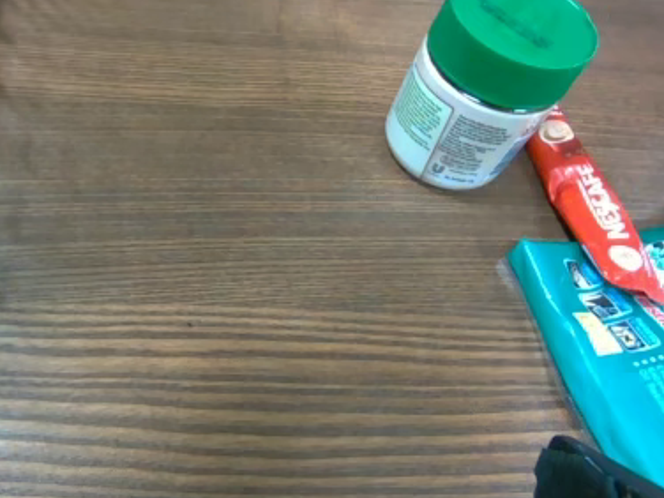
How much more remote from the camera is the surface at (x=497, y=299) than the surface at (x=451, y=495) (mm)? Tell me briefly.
The gap is 55 mm.
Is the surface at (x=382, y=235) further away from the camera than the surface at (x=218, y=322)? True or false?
True
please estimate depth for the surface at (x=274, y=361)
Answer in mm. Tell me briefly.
That's 237 mm.
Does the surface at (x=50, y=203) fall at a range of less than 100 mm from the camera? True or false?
False
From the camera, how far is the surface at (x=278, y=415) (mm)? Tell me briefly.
It's 225 mm away.
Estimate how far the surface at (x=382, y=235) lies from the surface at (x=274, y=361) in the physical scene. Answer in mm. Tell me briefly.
My estimate is 86 mm.
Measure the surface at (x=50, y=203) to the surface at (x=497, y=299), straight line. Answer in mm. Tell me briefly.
Looks like 212 mm.
